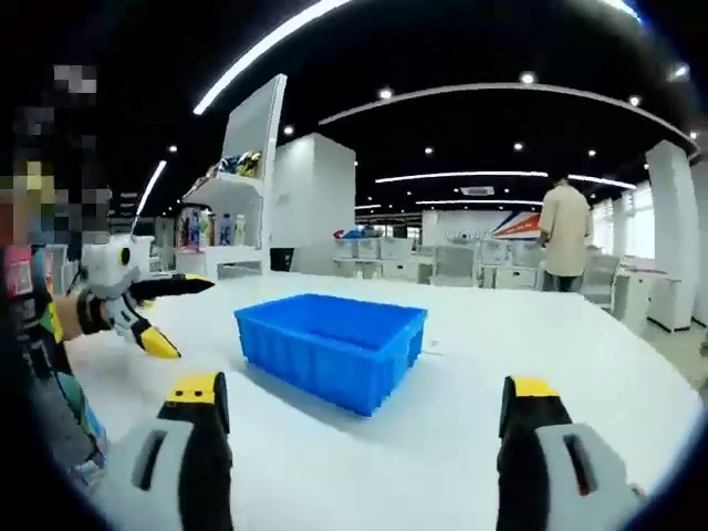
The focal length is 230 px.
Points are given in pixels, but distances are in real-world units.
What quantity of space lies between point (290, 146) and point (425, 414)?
3.588 meters

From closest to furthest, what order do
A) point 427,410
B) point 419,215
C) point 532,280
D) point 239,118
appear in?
point 427,410 < point 239,118 < point 532,280 < point 419,215

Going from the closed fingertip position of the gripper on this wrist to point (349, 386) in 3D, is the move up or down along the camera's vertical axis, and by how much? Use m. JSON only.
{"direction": "down", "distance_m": 0.061}

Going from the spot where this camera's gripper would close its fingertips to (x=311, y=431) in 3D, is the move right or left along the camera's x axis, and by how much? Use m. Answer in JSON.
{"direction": "left", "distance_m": 0.062}

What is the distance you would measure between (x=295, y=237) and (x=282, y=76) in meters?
2.022

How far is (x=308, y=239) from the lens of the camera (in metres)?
2.811

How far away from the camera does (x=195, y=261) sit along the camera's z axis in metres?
1.000

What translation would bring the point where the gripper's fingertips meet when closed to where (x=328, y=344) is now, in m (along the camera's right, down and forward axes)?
(-0.047, 0.019, 0.083)

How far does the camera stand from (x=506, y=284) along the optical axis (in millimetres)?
1908

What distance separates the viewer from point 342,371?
8.10 inches

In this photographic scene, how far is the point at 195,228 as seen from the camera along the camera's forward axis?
3.470ft

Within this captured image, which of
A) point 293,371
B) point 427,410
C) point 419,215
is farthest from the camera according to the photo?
point 419,215

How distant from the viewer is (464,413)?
19.6cm

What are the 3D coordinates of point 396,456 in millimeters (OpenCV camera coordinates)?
(26, 159, 146)

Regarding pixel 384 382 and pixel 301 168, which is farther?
pixel 301 168

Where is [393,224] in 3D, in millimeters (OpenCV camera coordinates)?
(709, -1086, 5902)

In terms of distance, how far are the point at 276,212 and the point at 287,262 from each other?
0.913m

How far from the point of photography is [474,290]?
0.828 m

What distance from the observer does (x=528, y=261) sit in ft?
5.973

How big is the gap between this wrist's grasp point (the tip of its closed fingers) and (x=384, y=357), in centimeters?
7.3

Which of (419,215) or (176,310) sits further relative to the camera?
(419,215)

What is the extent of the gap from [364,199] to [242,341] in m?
5.754

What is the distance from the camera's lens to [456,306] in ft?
2.017

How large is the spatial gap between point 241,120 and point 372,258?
1.985 meters

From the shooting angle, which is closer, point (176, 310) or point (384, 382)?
point (384, 382)

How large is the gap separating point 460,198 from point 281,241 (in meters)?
4.615

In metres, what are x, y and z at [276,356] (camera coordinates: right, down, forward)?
(-0.108, 0.109, 0.253)
